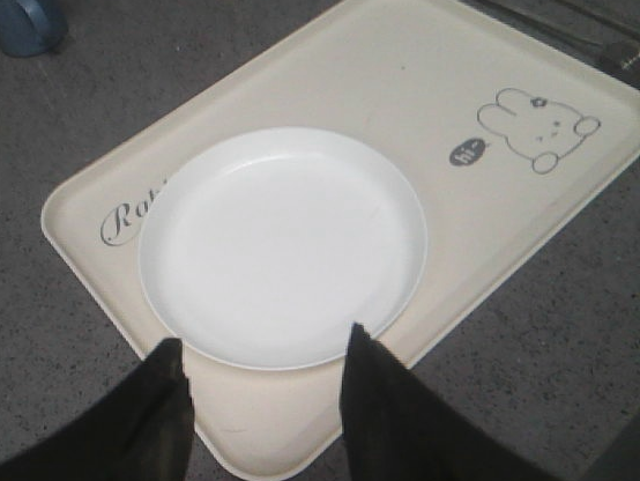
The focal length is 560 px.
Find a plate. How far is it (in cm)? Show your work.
Location: (284, 238)
Endpoints: (139, 248), (425, 248)
Size in pixels = 425 - 139 = 286 px
Actual size ≈ 18.2 cm
Depth = focal length × actual size / size in pixels = 560 × 18.2 / 286 = 35.6 cm
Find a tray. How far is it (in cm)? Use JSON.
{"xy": [505, 132], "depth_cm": 40.9}
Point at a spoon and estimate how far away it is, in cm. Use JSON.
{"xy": [618, 59], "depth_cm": 43.6}
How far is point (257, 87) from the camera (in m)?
0.469
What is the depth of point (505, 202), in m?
0.376
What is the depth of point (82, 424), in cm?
8.2
